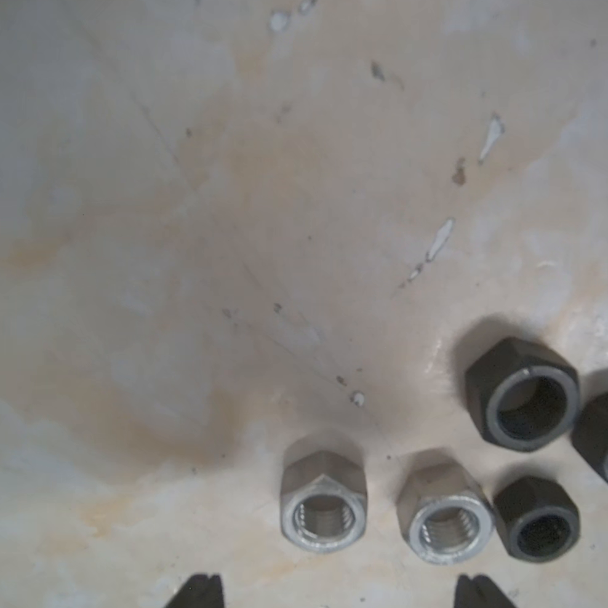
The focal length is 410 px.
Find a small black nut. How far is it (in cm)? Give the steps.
Location: (536, 511)
Opposite edges: (500, 535), (573, 503)
Size in pixels = sqrt((573 - 500)**2 + (535 - 503)**2) = 80 px
True size ~ 2.2 cm
Distance = focal length * true size / size in pixels = 410 * 2.2 / 80 = 11.3 cm
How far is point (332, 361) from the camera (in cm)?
10.7
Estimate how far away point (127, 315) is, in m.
0.100
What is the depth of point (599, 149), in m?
0.089
